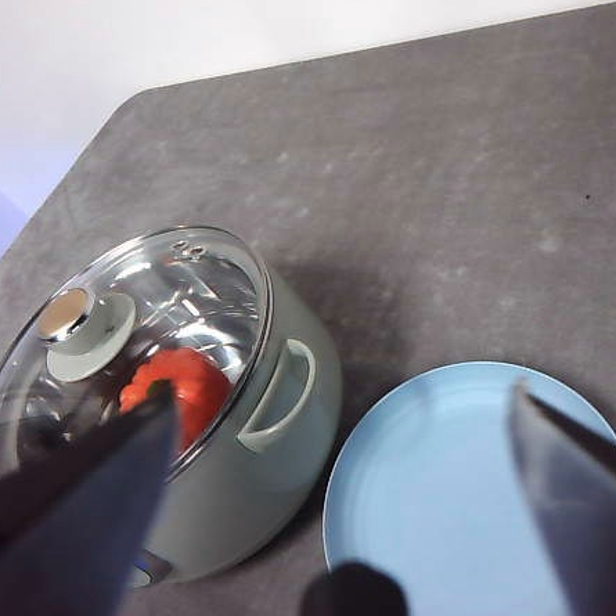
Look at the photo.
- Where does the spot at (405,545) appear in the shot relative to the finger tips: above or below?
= below
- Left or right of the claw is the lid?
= left
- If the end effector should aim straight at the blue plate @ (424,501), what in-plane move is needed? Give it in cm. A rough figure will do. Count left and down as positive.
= [-5, 22]
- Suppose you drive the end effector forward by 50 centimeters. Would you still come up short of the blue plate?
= no
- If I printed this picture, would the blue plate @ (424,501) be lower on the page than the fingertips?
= yes
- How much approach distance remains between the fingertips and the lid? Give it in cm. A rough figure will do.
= 37
